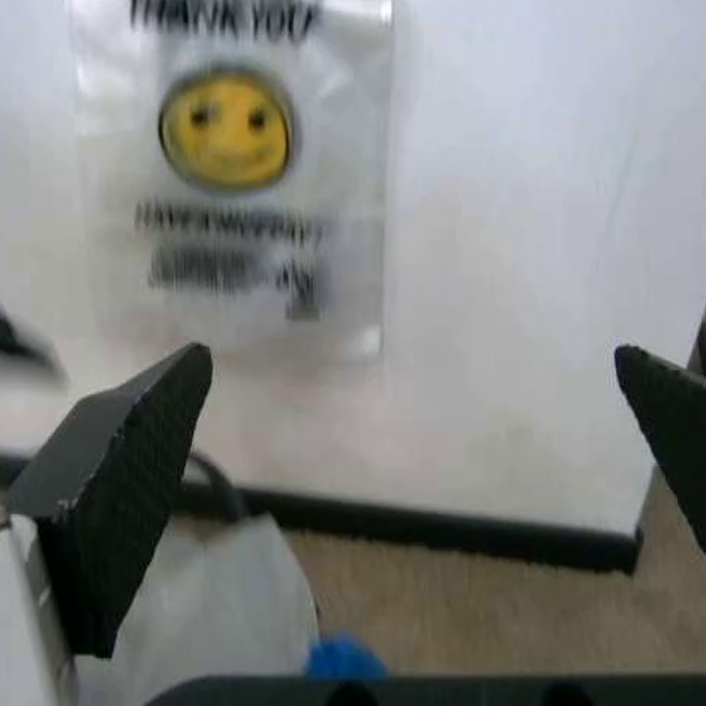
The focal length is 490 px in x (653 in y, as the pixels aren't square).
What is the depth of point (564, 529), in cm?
62.9
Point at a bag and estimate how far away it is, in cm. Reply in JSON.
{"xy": [233, 167], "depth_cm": 48.0}
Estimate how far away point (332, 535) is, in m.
0.671
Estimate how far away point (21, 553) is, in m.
0.065
